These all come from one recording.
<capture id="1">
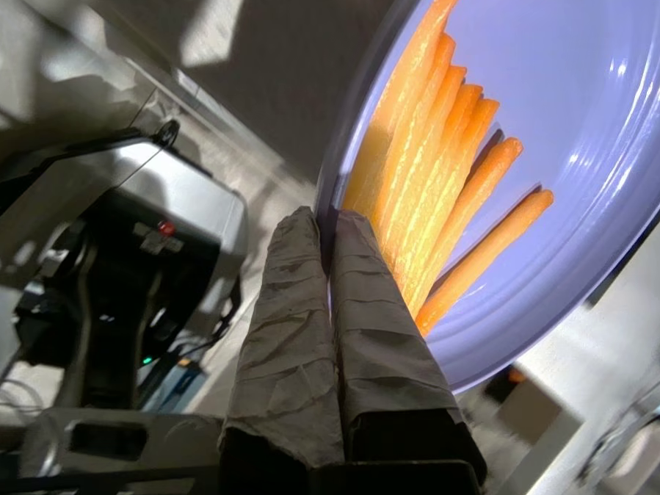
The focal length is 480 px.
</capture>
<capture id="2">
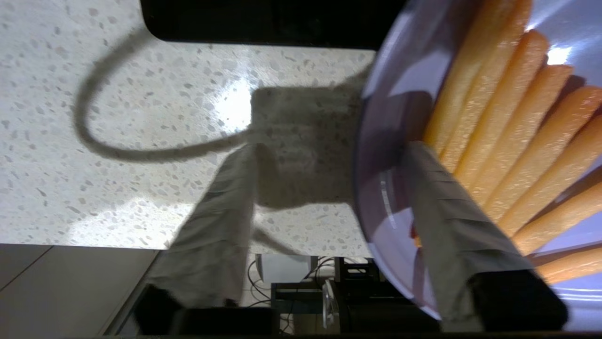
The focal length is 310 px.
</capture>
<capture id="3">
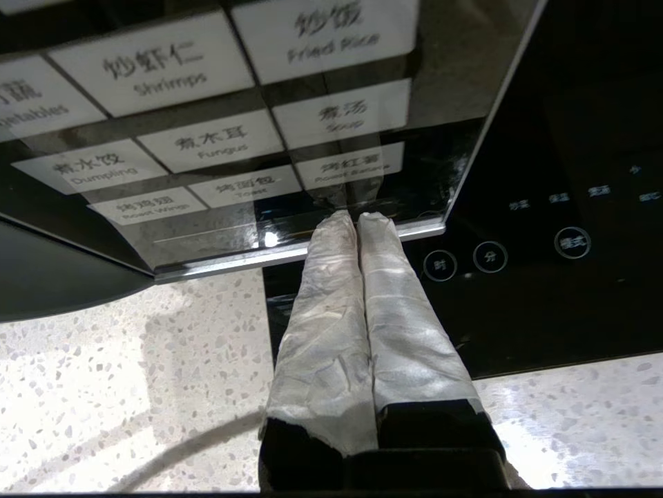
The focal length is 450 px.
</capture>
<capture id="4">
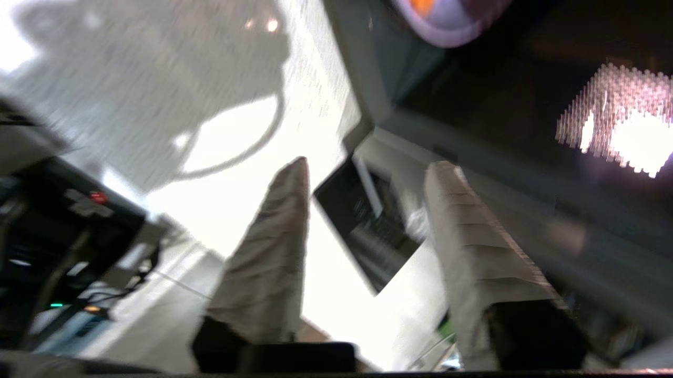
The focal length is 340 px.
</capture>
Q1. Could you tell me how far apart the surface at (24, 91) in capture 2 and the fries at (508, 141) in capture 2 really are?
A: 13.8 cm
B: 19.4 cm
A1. B

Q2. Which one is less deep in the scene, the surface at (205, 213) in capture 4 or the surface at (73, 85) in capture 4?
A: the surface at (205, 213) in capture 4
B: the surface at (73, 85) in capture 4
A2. B

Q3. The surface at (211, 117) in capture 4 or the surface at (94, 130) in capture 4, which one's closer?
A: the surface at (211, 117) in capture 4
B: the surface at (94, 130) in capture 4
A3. B

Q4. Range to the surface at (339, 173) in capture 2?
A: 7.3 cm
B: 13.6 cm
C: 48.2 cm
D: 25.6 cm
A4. B

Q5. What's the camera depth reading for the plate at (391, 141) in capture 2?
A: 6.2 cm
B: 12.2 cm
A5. B

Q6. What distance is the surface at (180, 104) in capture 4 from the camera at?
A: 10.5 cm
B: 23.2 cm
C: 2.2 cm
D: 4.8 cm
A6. B

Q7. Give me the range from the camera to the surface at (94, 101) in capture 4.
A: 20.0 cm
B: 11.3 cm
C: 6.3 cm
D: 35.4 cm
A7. A

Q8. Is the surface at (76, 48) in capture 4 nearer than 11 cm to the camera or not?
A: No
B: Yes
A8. A

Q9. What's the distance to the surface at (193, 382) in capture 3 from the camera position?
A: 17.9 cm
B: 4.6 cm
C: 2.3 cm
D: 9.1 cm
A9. A

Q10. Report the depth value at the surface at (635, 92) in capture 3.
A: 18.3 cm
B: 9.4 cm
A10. A

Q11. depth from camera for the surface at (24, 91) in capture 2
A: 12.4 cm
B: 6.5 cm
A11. A

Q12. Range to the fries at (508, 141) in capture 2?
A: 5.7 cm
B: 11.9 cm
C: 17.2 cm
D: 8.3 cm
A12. B

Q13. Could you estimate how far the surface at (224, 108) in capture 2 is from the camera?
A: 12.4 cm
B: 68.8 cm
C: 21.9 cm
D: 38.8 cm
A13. A

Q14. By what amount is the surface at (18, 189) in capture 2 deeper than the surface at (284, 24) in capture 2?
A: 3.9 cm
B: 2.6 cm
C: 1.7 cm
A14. A

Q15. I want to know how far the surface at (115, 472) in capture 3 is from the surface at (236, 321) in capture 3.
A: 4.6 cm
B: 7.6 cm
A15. B

